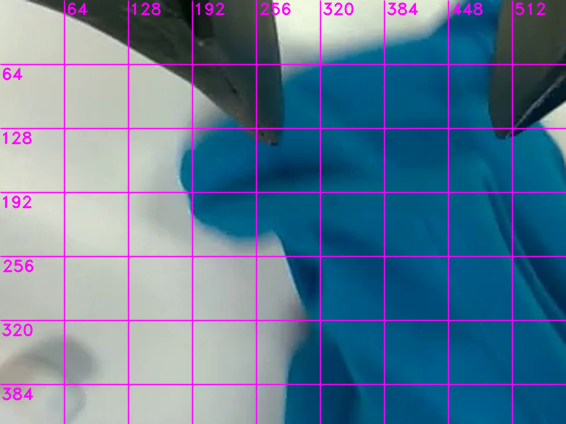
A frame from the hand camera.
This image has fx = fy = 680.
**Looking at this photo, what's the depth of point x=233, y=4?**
Point x=233, y=4 appears at a camera distance of 9.8 centimeters.

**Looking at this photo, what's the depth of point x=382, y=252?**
Measured from the camera, point x=382, y=252 is 24.7 centimeters away.

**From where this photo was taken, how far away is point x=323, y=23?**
Looking through the camera, point x=323, y=23 is about 28.2 centimeters away.

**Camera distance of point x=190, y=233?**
Seen from the camera, point x=190, y=233 lies at a depth of 30.5 centimeters.

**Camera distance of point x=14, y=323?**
Measured from the camera, point x=14, y=323 is 29.7 centimeters away.

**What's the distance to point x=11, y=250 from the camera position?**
The range from the camera to point x=11, y=250 is 28.3 centimeters.

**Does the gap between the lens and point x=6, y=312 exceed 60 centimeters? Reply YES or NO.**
NO

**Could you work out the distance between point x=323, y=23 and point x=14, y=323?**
The direct distance between point x=323, y=23 and point x=14, y=323 works out to 17.9 centimeters.

